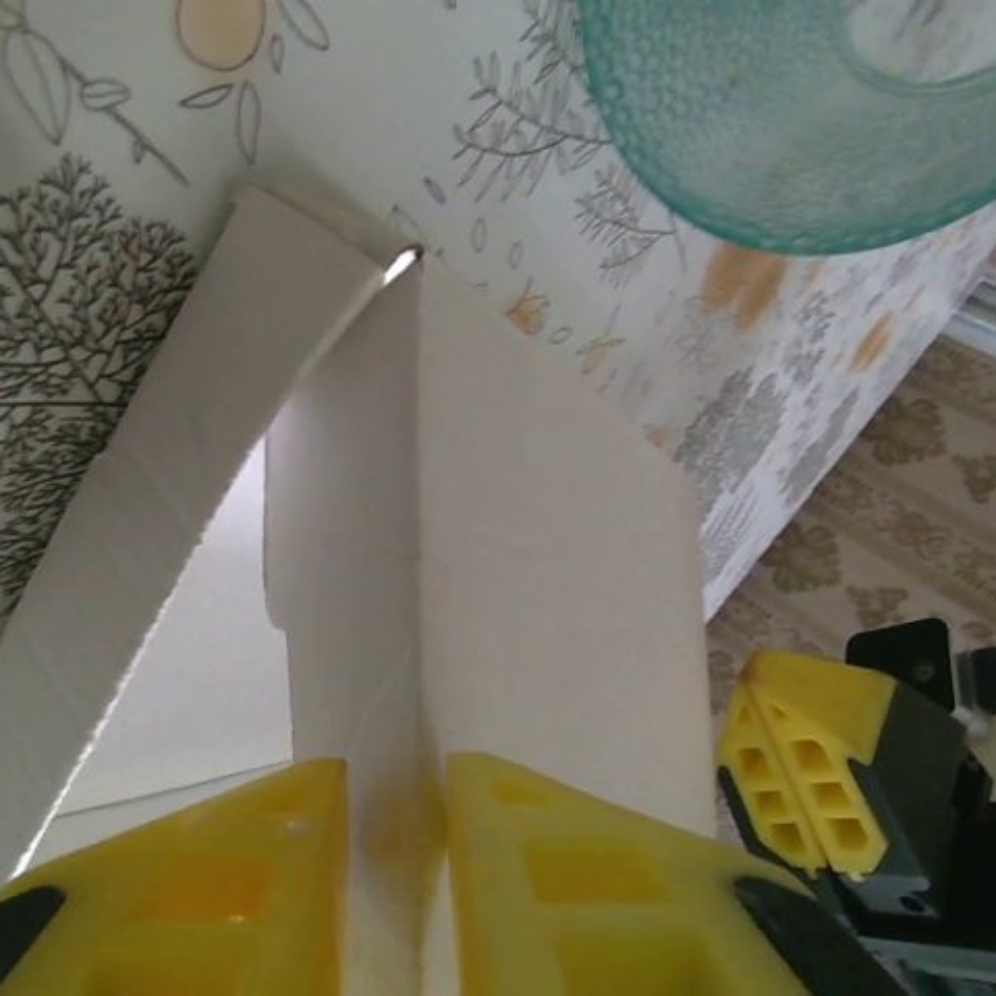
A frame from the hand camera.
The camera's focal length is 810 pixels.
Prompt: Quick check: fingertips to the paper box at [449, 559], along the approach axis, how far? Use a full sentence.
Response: Projected onto the approach axis, the distance from the fingertips to the paper box at [449, 559] comes to 0.027 m.

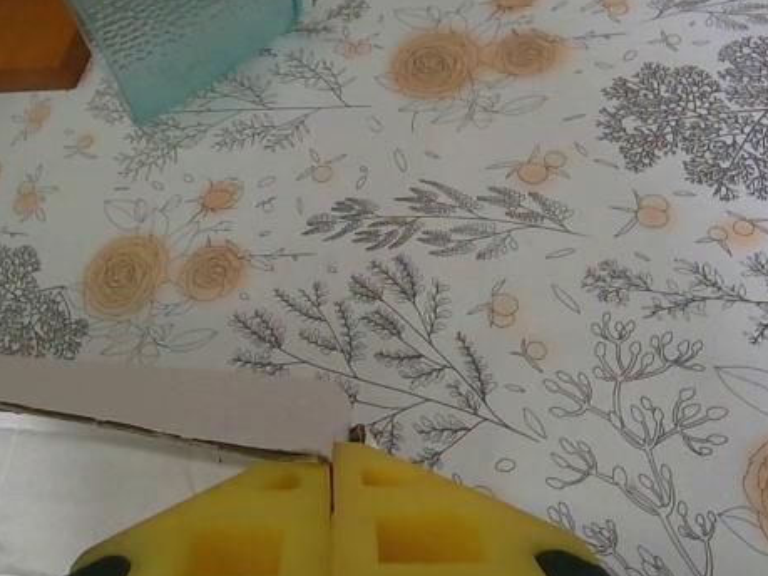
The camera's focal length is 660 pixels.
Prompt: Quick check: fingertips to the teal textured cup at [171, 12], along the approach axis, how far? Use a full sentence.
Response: Projected onto the approach axis, the distance from the fingertips to the teal textured cup at [171, 12] comes to 0.228 m.

